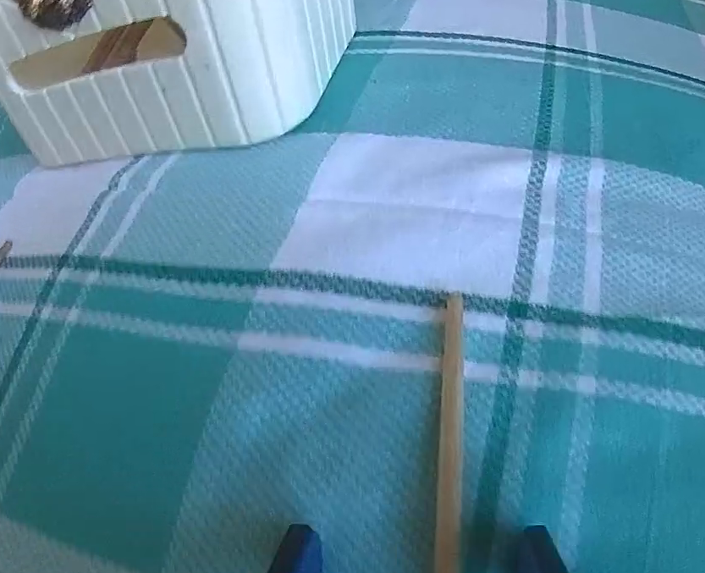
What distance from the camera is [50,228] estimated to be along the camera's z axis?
205 millimetres

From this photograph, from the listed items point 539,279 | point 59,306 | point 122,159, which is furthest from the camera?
point 122,159

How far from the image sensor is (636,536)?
10.4cm

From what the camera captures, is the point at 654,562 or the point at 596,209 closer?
the point at 654,562

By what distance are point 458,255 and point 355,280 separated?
0.033m

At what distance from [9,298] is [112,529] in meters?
0.117

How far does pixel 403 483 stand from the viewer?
0.122 metres

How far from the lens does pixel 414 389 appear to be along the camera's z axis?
13.7 cm

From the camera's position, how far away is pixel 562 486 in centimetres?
11.5

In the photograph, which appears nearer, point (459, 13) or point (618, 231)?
point (618, 231)

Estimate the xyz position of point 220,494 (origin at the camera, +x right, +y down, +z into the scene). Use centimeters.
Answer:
(-3.6, 5.3, 12.7)

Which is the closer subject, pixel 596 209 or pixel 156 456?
pixel 156 456

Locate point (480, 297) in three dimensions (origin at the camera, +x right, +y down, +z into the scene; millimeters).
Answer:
(38, 3, 151)

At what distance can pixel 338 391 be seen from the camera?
0.140 metres

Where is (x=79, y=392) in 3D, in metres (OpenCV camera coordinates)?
(-0.091, 0.030, 0.152)

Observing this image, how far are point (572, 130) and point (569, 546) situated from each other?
0.525 ft

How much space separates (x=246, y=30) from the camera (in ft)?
0.552

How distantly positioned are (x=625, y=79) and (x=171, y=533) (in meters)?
0.265

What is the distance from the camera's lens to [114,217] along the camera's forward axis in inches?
7.81

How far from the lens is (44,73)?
18.4 cm

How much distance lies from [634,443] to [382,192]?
11.6 cm

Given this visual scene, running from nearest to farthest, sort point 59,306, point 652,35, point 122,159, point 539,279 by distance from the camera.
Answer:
point 539,279 < point 59,306 < point 122,159 < point 652,35

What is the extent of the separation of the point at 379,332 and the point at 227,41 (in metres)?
0.117
